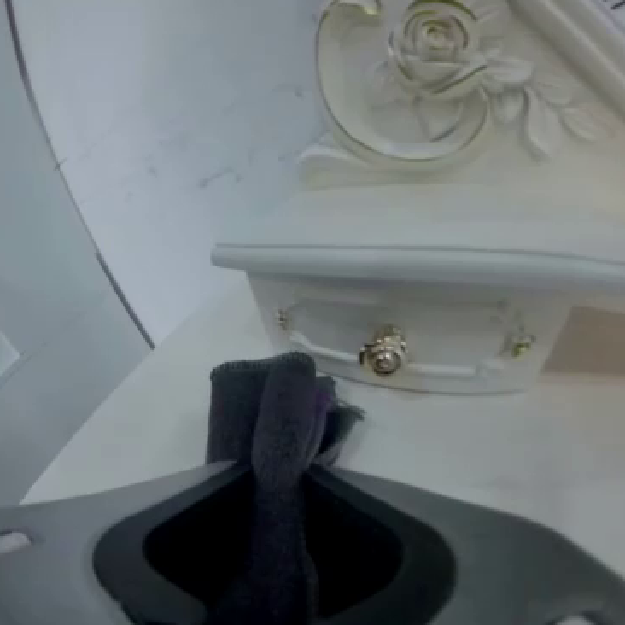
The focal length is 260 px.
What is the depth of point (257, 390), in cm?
11.8
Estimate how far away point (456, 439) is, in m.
0.11
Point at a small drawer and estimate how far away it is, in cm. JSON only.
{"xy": [427, 338], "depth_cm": 11.0}
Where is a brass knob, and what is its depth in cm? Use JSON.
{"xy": [386, 354], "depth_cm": 11.1}
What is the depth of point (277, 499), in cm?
9.5
